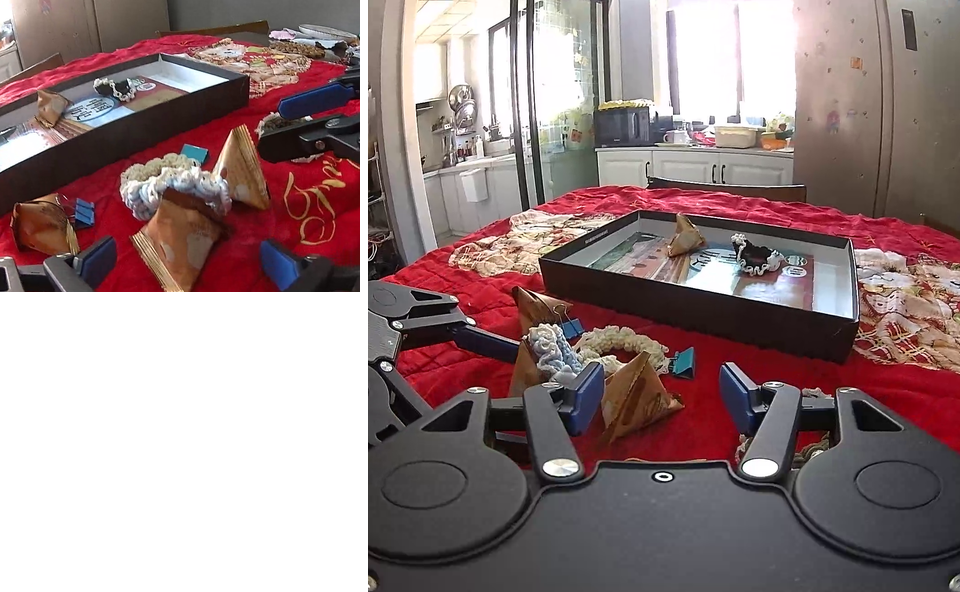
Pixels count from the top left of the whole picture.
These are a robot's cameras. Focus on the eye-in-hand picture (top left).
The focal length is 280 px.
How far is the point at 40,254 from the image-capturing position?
17.1 cm

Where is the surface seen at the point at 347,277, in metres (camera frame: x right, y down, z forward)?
(0.058, 0.044, 0.075)

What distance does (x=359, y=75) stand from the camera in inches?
6.34

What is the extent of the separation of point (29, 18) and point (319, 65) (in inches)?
53.49

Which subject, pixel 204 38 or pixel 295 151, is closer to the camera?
pixel 295 151

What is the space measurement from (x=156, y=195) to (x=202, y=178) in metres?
0.03

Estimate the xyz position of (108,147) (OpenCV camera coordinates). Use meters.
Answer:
(-0.067, 0.001, 0.252)

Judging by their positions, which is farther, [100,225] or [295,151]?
[100,225]

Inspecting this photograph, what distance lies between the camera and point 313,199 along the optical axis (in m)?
0.18

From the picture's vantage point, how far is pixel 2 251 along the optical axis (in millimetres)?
175

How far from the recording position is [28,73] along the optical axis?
0.77 metres

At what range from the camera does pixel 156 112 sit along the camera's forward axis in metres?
0.27

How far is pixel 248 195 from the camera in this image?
7.23 inches

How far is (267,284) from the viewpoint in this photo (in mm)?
140

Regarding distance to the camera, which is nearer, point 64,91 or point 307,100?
point 307,100

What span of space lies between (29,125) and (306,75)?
45.8 cm

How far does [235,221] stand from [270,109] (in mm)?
195
